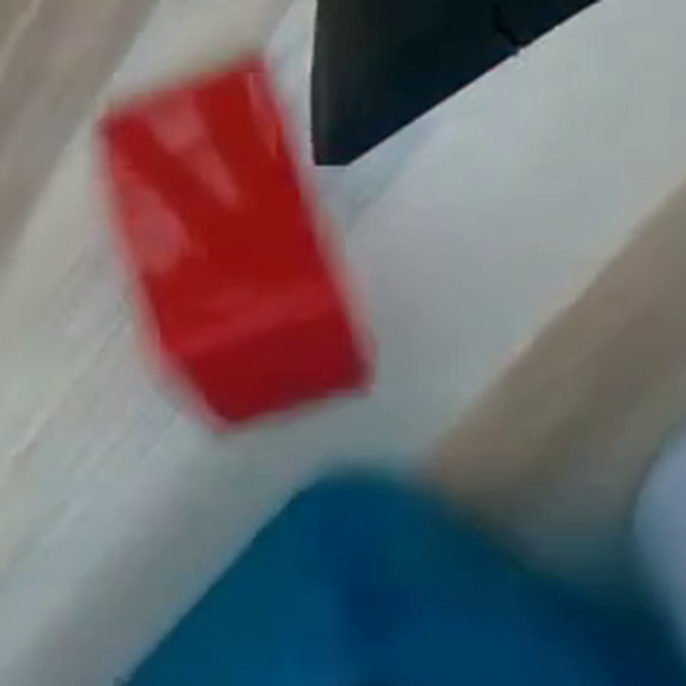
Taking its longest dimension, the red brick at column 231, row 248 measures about 6 centimetres.
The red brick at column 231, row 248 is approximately 3 centimetres in width.
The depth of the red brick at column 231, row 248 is 15 centimetres.
